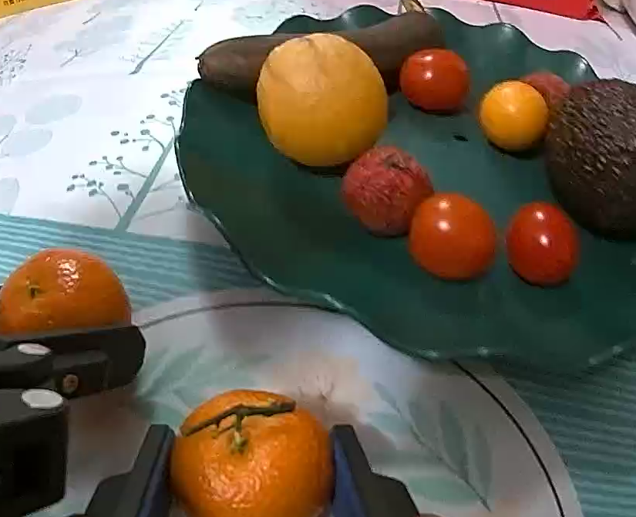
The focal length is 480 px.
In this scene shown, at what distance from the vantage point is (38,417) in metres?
0.059

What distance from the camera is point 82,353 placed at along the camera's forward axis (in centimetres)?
10.3

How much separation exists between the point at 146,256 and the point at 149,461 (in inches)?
3.77

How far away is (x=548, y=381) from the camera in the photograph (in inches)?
5.39

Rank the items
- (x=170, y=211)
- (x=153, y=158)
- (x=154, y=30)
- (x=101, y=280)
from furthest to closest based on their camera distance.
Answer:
(x=154, y=30), (x=153, y=158), (x=170, y=211), (x=101, y=280)

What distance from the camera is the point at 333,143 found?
170mm

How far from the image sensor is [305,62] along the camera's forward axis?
16.0cm

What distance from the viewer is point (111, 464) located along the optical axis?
0.119 meters

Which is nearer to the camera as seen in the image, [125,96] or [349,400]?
[349,400]

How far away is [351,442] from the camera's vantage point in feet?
0.346

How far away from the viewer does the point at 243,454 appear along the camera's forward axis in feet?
0.306

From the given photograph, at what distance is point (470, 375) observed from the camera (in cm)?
13.9

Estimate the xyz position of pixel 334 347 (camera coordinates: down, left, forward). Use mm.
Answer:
(28, -5, 145)

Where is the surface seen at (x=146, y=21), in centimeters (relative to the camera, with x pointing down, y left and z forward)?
(-20.2, 13.4, 33.8)

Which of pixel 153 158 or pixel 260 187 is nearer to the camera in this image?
pixel 260 187

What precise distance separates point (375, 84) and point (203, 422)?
0.131 meters

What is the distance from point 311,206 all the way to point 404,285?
49 mm

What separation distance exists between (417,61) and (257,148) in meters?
0.088

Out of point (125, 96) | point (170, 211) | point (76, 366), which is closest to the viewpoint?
point (76, 366)

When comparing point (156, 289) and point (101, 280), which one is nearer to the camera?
point (101, 280)

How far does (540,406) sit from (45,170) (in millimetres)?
242

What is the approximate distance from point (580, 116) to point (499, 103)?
0.133 feet

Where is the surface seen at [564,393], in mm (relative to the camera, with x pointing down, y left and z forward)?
(40, -82, 134)
